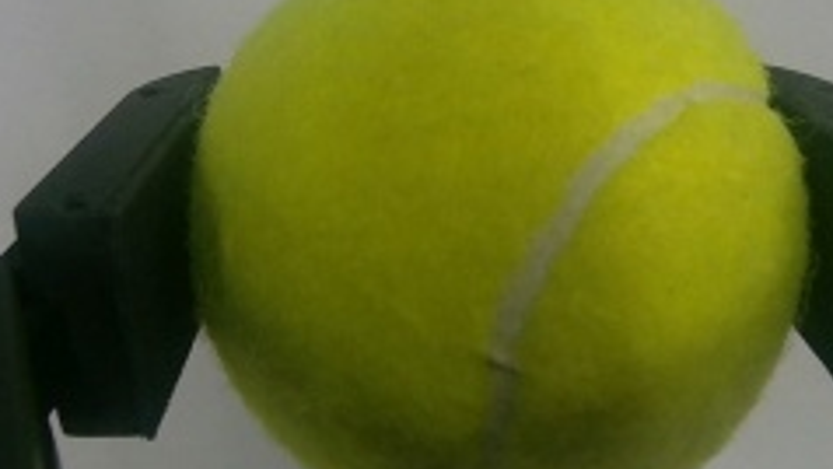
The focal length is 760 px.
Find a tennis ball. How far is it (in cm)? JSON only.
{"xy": [502, 229], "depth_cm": 6.4}
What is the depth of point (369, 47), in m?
0.072
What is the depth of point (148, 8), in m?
0.207
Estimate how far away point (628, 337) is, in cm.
6.5
